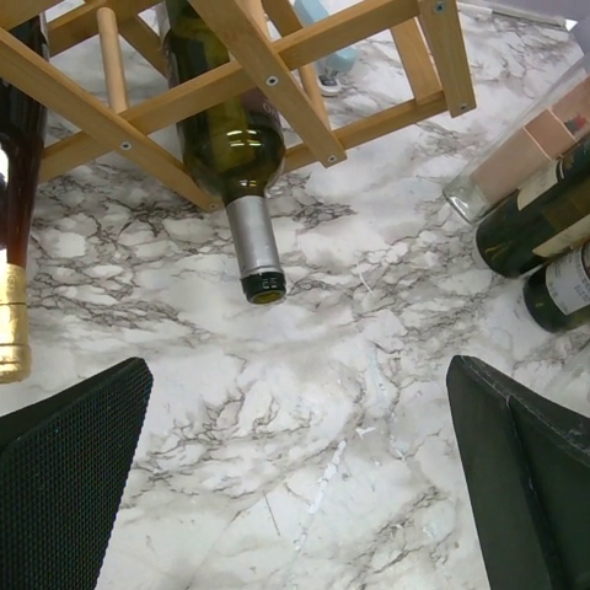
Suppose the planner mirrors the frame horizontally. Which side, right or left, holds the gold cap at (1,355)?
A. left
B. right
=> B. right
Which direction of camera yaw, right or left, would take the gold cap at (1,355) farther from the middle of the image?
A. right
B. left
=> A. right
